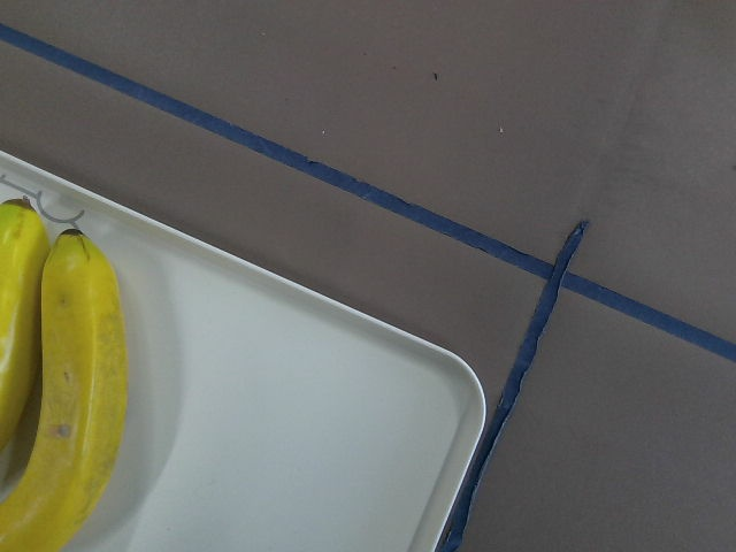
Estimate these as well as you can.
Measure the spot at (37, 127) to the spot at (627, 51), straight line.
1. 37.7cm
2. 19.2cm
1. 37.7cm
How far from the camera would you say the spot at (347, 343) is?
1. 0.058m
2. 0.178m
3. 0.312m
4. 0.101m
3. 0.312m
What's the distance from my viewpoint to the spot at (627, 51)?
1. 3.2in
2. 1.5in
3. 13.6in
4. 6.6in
3. 13.6in
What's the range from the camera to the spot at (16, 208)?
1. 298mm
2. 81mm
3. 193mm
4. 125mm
1. 298mm
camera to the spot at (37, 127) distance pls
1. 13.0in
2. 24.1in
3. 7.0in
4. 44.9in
1. 13.0in
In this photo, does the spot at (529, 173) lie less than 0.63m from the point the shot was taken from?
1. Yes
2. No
1. Yes
